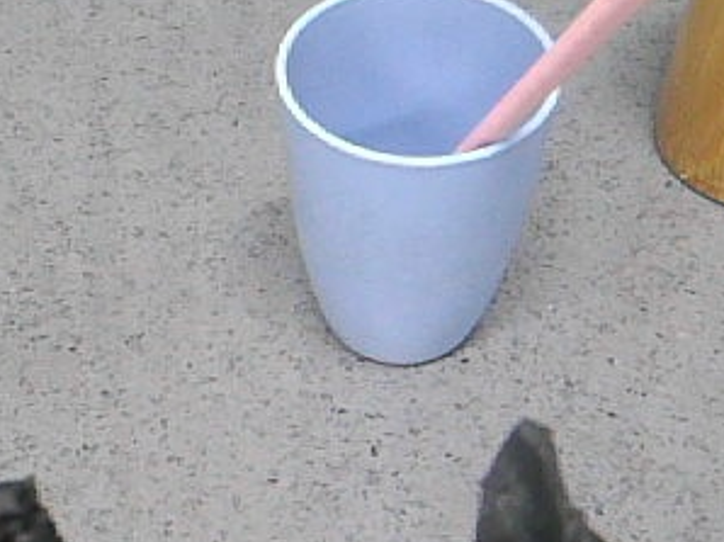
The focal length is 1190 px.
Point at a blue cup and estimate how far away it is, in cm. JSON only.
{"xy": [392, 69], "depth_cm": 36.8}
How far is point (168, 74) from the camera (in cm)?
49.2
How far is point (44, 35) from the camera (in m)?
0.511
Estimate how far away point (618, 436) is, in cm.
37.1
